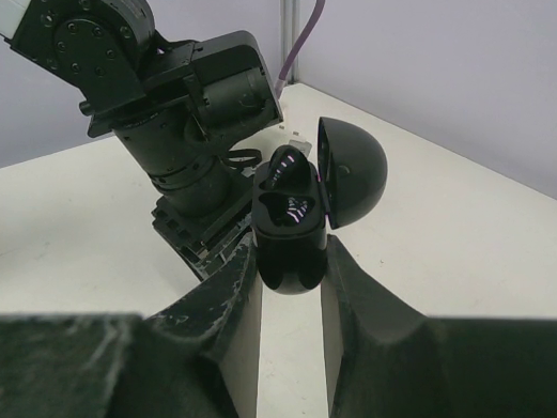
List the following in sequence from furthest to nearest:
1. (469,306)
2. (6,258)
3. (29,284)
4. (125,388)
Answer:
(6,258)
(29,284)
(469,306)
(125,388)

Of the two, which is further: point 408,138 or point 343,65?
point 343,65

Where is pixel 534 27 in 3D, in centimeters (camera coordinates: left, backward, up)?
(-34.0, -52.6, 24.2)

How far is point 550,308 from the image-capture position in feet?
1.36

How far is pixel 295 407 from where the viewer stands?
1.114ft

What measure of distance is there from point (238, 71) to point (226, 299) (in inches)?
8.44

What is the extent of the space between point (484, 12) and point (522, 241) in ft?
1.08

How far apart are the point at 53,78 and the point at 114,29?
1.780ft

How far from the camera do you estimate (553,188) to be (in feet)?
1.92

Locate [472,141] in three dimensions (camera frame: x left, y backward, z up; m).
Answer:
(-0.317, -0.662, 0.110)

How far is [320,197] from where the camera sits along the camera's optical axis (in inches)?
4.54

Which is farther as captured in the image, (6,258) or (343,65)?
(343,65)

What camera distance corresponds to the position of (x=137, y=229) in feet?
1.70

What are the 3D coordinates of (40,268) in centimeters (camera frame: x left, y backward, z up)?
(26.0, -46.6, -6.5)

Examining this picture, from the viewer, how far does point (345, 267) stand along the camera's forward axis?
4.37 inches

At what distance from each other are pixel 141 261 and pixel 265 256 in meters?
0.39

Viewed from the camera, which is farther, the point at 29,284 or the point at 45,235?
the point at 45,235

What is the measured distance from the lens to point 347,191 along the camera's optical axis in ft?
0.34

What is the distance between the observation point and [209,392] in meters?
0.06

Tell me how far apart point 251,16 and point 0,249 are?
2.078 feet

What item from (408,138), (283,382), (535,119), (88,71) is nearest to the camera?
(88,71)

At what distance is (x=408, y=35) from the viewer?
0.68 metres

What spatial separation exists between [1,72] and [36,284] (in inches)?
15.35
